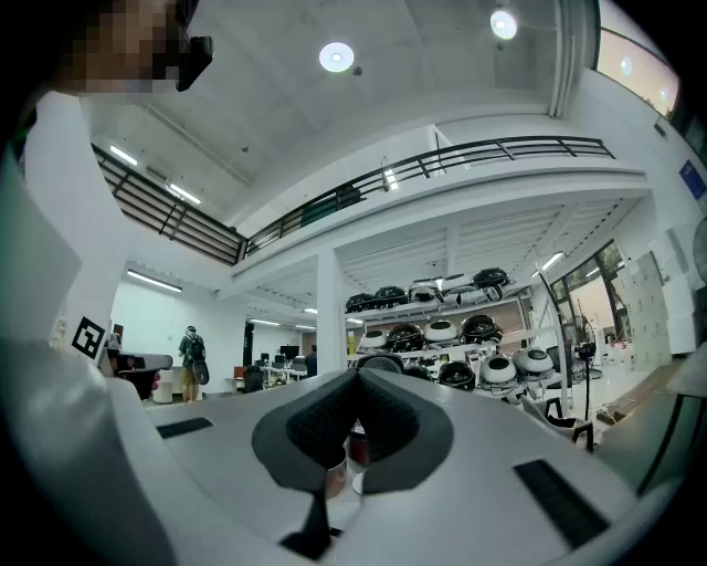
Find the distance between pixel <233, 296> and the camera. In centimetres, please. Tell me briefly.
Answer: Maybe 412 cm.
Pixel <223, 219> — depth, in centimetres? Tell me briefly.
Answer: About 461 cm from the camera.
Estimate depth: pixel <209, 251>. In centimetres, please. Tell me briefly.
Answer: Estimated at 268 cm.
Tell me how far into the scene pixel <495, 241> sits, measured from the camera. In centimetres, please. Answer in a sentence.
Answer: It's roughly 231 cm from the lens.
Out of pixel <203, 324> and pixel <232, 303>, which is closer in? Answer in a sentence.
Answer: I'd say pixel <203, 324>.
I'm checking: pixel <391, 335> further than 100 cm from the camera? (Y/N)
Answer: Y
How far is pixel <391, 335> away from pixel <232, 303>, in centimetres? Tell me briefly.
Answer: approx 458 cm
